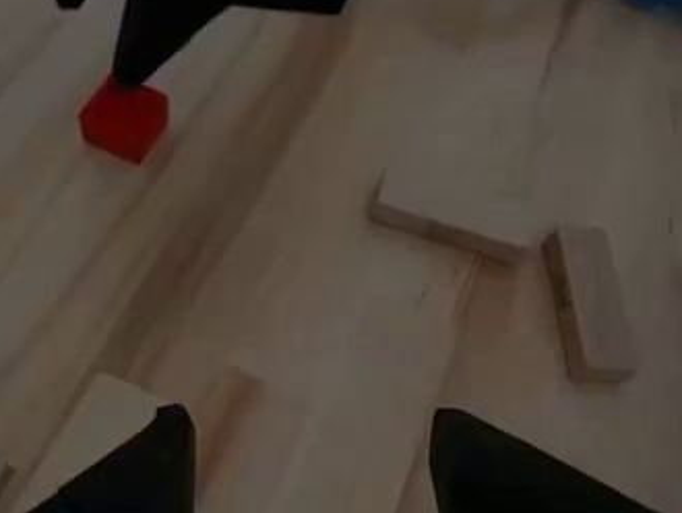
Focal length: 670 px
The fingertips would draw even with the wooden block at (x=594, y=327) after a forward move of 7.4 inches.
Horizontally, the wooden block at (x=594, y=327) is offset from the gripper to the right.
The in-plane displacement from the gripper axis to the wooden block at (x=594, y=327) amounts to 5.5 inches to the right and 1.8 inches down.
